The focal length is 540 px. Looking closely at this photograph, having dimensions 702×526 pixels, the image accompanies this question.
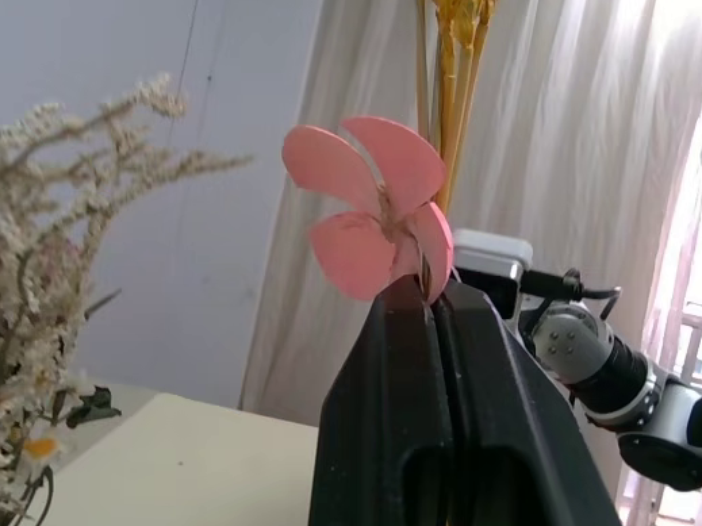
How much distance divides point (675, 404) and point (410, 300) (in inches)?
15.78

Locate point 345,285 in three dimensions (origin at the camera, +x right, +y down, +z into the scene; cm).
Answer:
(-0.1, 0.5, 12.4)

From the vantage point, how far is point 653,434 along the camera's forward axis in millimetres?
387

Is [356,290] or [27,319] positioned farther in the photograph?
[27,319]

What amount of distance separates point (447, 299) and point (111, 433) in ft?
2.022

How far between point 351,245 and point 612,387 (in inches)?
13.78

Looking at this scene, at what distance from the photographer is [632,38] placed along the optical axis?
1.376 meters

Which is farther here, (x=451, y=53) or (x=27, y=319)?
(x=27, y=319)

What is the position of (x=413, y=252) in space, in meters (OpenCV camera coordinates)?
(0.012, -0.002, 0.101)

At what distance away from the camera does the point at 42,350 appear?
0.166 meters

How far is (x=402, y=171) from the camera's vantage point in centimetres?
9.8

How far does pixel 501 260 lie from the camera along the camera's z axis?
296 mm

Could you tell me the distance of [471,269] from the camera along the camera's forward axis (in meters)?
0.290

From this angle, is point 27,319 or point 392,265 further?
point 27,319

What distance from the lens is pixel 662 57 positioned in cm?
136.7

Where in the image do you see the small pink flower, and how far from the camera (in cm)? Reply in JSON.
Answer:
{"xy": [367, 225], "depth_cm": 11.0}

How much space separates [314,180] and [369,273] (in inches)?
0.93

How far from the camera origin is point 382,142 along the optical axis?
9.7cm
